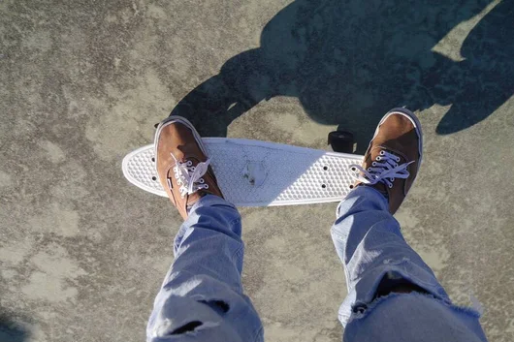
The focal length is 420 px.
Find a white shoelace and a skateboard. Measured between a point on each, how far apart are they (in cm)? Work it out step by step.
White shoelace: pixel (382, 170), depth ≈ 88.5 cm
Skateboard: pixel (260, 172), depth ≈ 91.5 cm
Gap across the image ≈ 25.9 cm
Depth gap = 91.5 - 88.5 = 3.0 cm
Total distance = sqrt(gap across the image^2 + depth gap^2) = sqrt(25.9^2 + 3.0^2) = 26.1 cm
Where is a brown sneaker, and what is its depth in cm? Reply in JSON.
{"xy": [393, 157], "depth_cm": 88.4}
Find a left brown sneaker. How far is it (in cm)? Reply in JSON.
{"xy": [182, 164], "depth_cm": 87.4}
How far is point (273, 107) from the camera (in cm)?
90.7
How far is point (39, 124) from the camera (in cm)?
89.4
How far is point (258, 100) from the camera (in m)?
0.904
